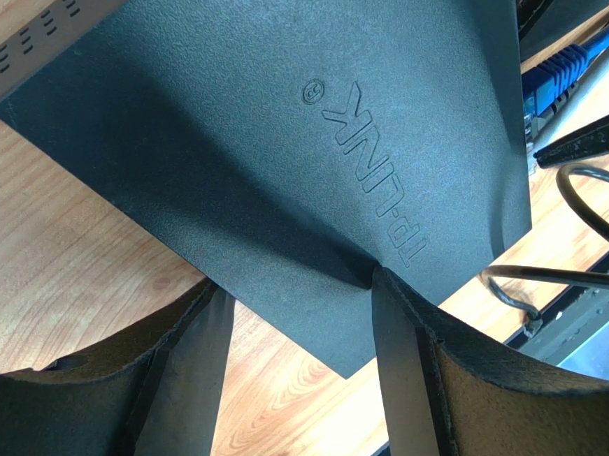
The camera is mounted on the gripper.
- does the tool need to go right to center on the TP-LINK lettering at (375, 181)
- yes
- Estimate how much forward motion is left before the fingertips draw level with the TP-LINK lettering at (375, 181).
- 0.5 cm
